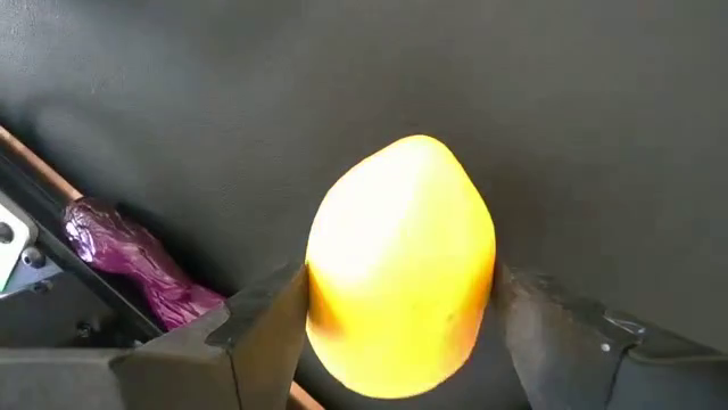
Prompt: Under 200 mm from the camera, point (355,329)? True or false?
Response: True

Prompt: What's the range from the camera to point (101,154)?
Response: 163 mm or so.

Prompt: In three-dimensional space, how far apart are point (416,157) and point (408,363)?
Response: I get 54 mm.

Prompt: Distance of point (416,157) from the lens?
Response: That's 97 mm.

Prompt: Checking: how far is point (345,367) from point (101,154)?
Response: Just about 146 mm.

